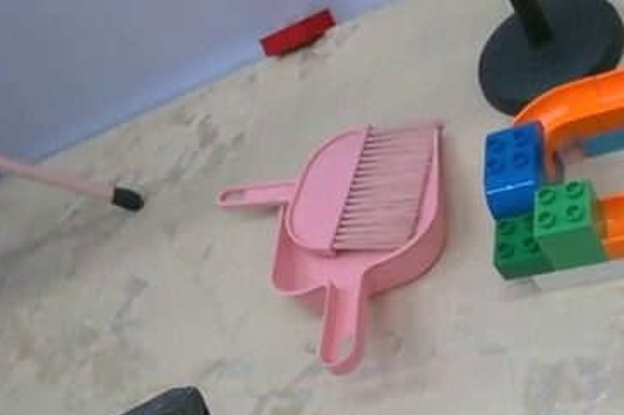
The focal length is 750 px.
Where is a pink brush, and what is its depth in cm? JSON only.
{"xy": [360, 220], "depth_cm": 56.7}
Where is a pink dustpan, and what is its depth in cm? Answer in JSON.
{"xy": [331, 288], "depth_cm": 49.7}
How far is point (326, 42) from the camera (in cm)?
71.1
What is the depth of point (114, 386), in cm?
61.7
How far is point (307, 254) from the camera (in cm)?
57.7
